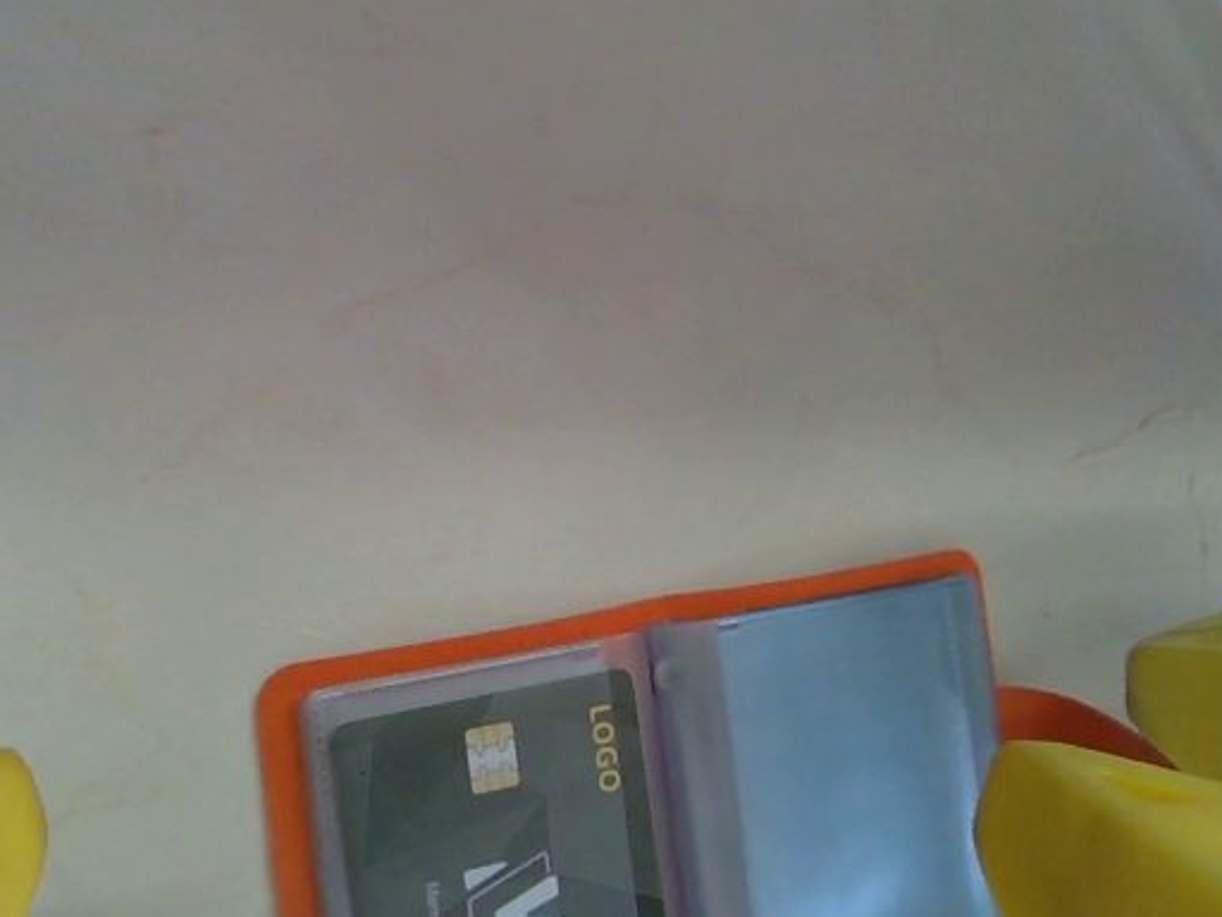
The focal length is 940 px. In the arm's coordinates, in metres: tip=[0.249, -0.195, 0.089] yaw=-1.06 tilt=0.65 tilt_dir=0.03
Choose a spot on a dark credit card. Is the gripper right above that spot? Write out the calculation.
Dark credit card: pixel (490, 853)
Spot straight below the gripper: (368, 697)
Offset right in the picture ≈ 0.020 m
Offset up in the picture ≈ -0.027 m
Picture right, in the arm's axes = (cos(yaw), sin(yaw)) = (cos(-1.06), sin(-1.06)) = (0.489, -0.872)
Picture up, in the arm's axes = (-sin(yaw), cos(yaw)) = (0.872, 0.489)
Move = offset right × picture right + offset up × picture up = 0.020 × (0.489, -0.872) + (-0.027) × (0.872, 0.489) = (-0.014, -0.031) m
Target = tip + move = (0.249, -0.195) + (-0.014, -0.031) = (0.235, -0.226) m
Distance to move = √((-0.014)² + (-0.031)²) = 0.034 m
Lined up (within 0.02 m)? 0.034 ≥ 0.02, so no
